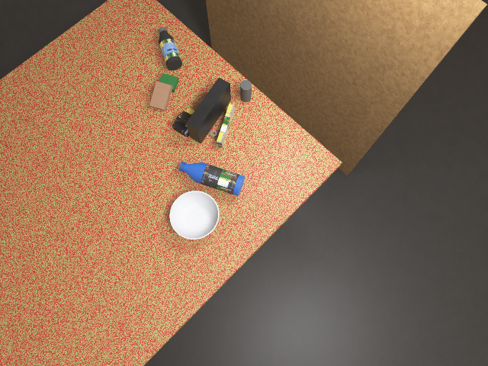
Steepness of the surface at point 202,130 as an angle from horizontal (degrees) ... 89
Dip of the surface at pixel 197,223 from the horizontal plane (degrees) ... 1
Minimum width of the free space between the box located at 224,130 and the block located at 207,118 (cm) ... 1.3
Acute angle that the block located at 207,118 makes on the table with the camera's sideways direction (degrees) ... 59
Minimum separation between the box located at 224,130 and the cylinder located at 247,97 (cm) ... 4.2
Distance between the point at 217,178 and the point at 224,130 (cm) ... 16.5
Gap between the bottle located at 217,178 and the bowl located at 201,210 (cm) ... 2.7
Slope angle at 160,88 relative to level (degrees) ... 17
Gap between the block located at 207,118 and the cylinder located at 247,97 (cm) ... 3.1
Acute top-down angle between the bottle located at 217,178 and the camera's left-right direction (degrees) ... 19
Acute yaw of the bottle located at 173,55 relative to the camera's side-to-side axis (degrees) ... 70
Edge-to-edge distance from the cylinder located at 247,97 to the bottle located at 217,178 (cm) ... 25.1
